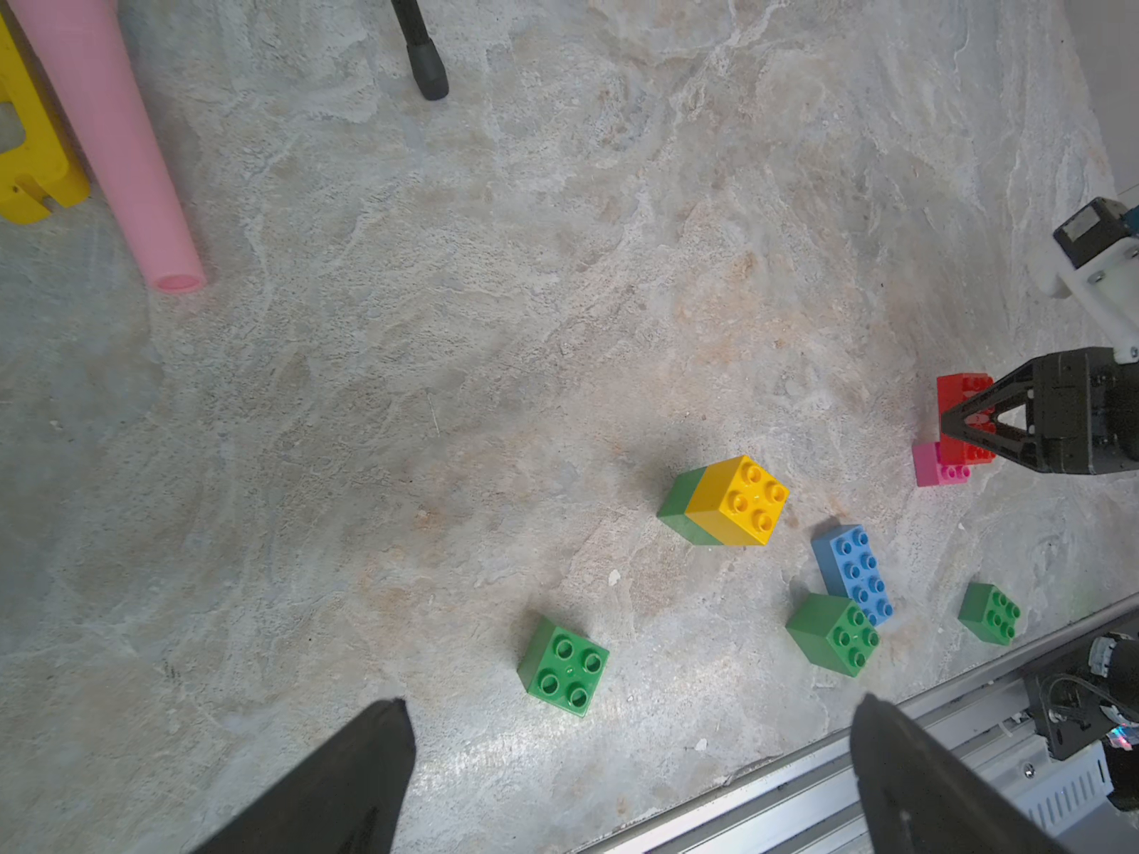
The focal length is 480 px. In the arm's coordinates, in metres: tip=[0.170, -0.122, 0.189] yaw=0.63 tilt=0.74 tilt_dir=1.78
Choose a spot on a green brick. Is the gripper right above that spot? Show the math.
Green brick: pixel (564, 662)
Going straight down, the gripper lands at: (515, 611)
Error right in the picture ≈ 0.019 m
Error up in the picture ≈ -0.019 m
Picture right, in the arm's axes = (cos(yaw), sin(yaw)) = (cos(0.63), sin(0.63)) = (0.808, 0.589)
Picture up, in the arm's axes = (-sin(yaw), cos(yaw)) = (-0.589, 0.808)
Move = error right × picture right + error up × picture up = 0.019 × (0.808, 0.589) + (-0.019) × (-0.589, 0.808) = (0.027, -0.004) m
Goal = tip + move = (0.170, -0.122) + (0.027, -0.004) = (0.197, -0.126) m
Length of the move = √(0.027² + (-0.004)²) = 0.027 m
Lined up (within 0.02 m)? 0.027 ≥ 0.02, so no
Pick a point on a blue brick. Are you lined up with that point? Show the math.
Blue brick: pixel (848, 564)
Going straight down, the gripper lands at: (515, 611)
Error right in the picture ≈ 0.214 m
Error up in the picture ≈ 0.021 m
Picture right, in the arm's axes = (cos(yaw), sin(yaw)) = (cos(0.63), sin(0.63)) = (0.808, 0.589)
Picture up, in the arm's axes = (-sin(yaw), cos(yaw)) = (-0.589, 0.808)
Move = error right × picture right + error up × picture up = 0.214 × (0.808, 0.589) + 0.021 × (-0.589, 0.808) = (0.161, 0.143) m
Goal = tip + move = (0.170, -0.122) + (0.161, 0.143) = (0.331, 0.021) m
Length of the move = √(0.161² + 0.143²) = 0.215 m
Lined up (within 0.02 m)? 0.215 ≥ 0.02, so no
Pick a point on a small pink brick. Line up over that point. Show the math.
Small pink brick: pixel (934, 475)
Going straight down, the gripper lands at: (515, 611)
Error right in the picture ≈ 0.309 m
Error up in the picture ≈ 0.083 m
Picture right, in the arm's axes = (cos(yaw), sin(yaw)) = (cos(0.63), sin(0.63)) = (0.808, 0.589)
Picture up, in the arm's axes = (-sin(yaw), cos(yaw)) = (-0.589, 0.808)
Move = error right × picture right + error up × picture up = 0.309 × (0.808, 0.589) + 0.083 × (-0.589, 0.808) = (0.201, 0.249) m
Goal = tip + move = (0.170, -0.122) + (0.201, 0.249) = (0.371, 0.127) m
Length of the move = √(0.201² + 0.249²) = 0.320 m
Lined up already (within 0.02 m)? 0.320 ≥ 0.02, so no
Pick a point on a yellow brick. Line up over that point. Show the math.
Yellow brick: pixel (739, 496)
Going straight down, the gripper lands at: (515, 611)
Error right in the picture ≈ 0.094 m
Error up in the picture ≈ 0.055 m
Picture right, in the arm's axes = (cos(yaw), sin(yaw)) = (cos(0.63), sin(0.63)) = (0.808, 0.589)
Picture up, in the arm's axes = (-sin(yaw), cos(yaw)) = (-0.589, 0.808)
Move = error right × picture right + error up × picture up = 0.094 × (0.808, 0.589) + 0.055 × (-0.589, 0.808) = (0.044, 0.100) m
Goal = tip + move = (0.170, -0.122) + (0.044, 0.100) = (0.214, -0.022) m
Length of the move = √(0.044² + 0.100²) = 0.109 m
Lined up already (within 0.02 m)? 0.109 ≥ 0.02, so no
